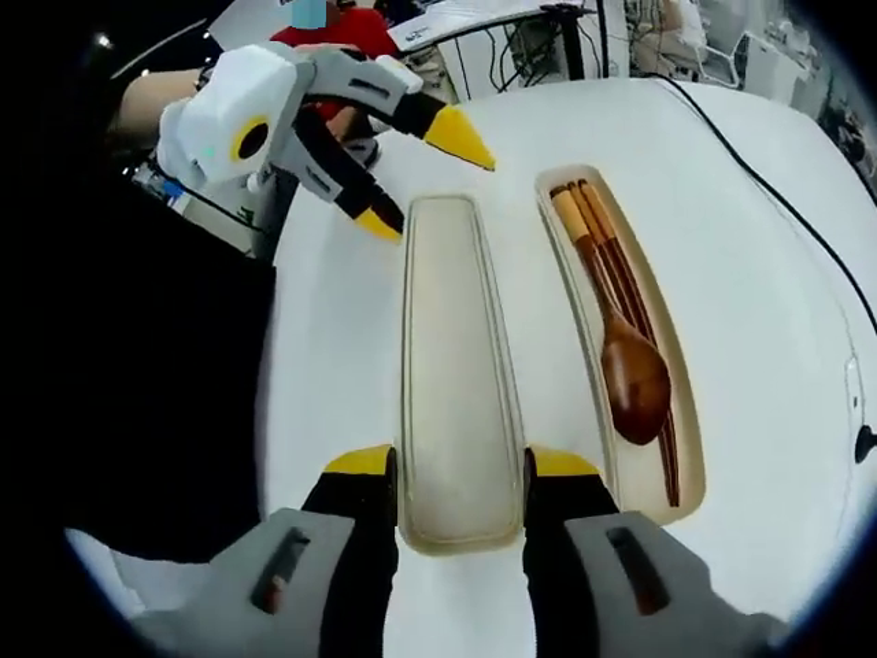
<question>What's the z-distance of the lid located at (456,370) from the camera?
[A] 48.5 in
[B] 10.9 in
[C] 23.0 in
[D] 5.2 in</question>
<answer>D</answer>
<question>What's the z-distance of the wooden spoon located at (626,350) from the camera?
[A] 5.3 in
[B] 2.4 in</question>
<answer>A</answer>
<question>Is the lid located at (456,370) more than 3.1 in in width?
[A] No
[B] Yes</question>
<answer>A</answer>
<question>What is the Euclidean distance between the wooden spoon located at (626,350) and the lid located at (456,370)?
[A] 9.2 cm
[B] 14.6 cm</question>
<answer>A</answer>
